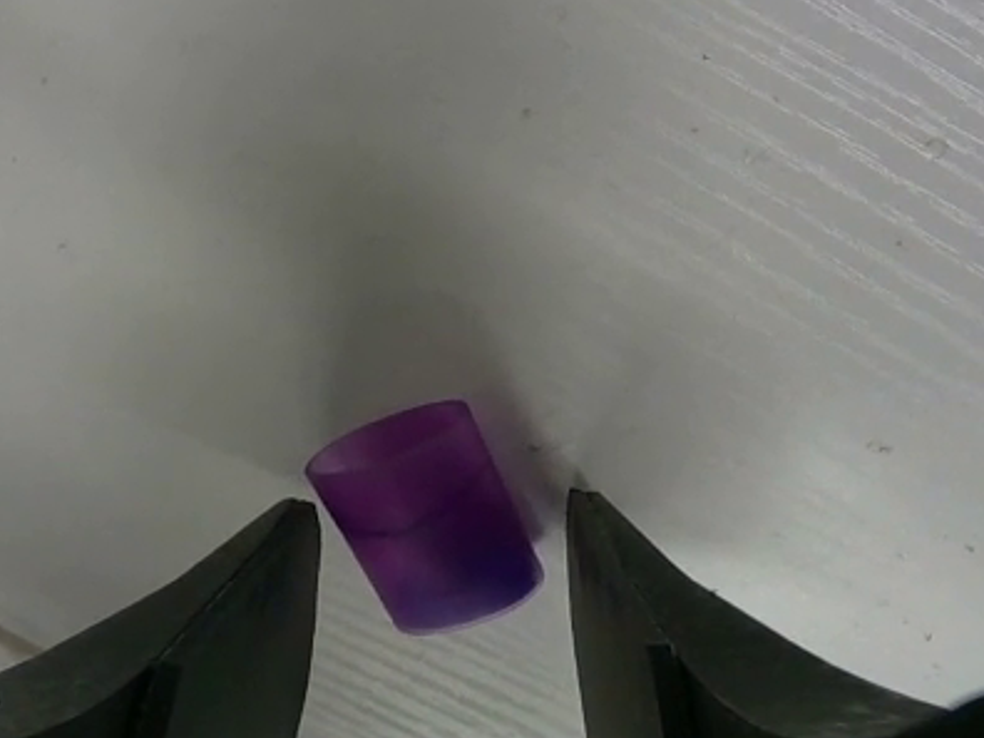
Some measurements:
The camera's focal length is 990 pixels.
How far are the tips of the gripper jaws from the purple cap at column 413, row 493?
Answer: 0.8 centimetres.
